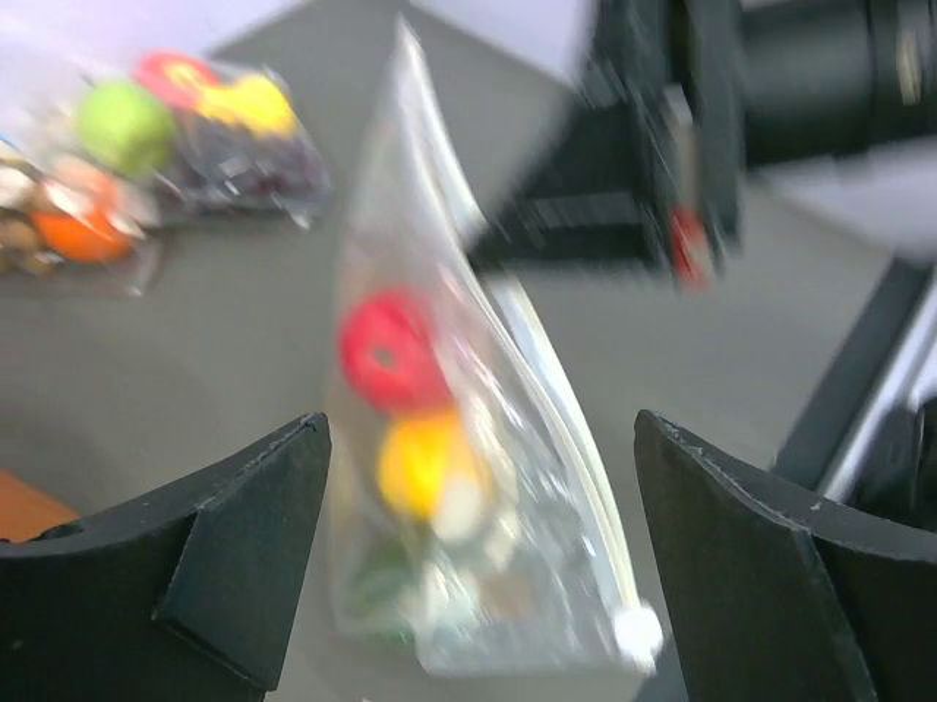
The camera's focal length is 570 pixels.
Q1. does the red fruit located at x=388, y=361 fall within 10cm of gripper tips
A) Yes
B) No
A1. B

Q2. How far are the fingers' ends from the bag located at x=460, y=408?
A) 5.5cm
B) 14.5cm
C) 8.9cm
A2. C

